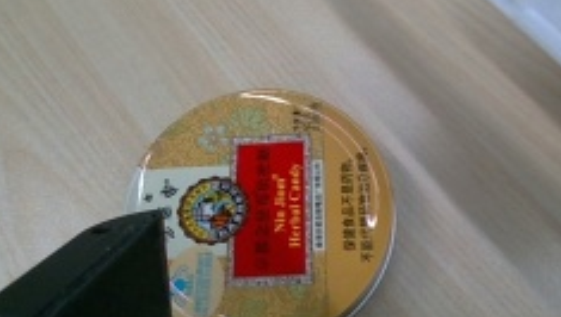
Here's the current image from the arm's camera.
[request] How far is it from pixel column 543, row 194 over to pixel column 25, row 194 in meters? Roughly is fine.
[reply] About 0.16m.
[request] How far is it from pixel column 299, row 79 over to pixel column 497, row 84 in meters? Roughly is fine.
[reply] About 0.07m.
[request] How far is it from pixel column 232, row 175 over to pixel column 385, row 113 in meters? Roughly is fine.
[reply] About 0.06m.
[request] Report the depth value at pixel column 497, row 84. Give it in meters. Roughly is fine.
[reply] About 0.16m.
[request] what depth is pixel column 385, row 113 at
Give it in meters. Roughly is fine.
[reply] About 0.17m.
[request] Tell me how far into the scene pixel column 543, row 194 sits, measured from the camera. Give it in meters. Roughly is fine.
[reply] About 0.15m.
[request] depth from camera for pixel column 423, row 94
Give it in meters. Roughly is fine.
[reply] About 0.17m.
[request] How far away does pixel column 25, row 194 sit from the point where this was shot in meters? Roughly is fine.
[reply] About 0.17m.
